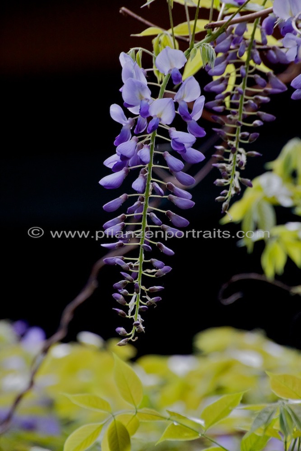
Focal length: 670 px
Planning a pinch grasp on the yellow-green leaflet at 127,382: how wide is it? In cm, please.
1.9 cm or so.

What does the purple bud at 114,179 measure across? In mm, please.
roughly 11 mm

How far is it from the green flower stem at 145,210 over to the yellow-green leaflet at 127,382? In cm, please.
approx 17.1 cm

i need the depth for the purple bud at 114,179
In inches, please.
Looks like 17.7 in.

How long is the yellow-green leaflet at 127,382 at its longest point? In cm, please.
Around 4.6 cm, longest side.

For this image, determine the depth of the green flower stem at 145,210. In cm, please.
Approximately 44.4 cm.

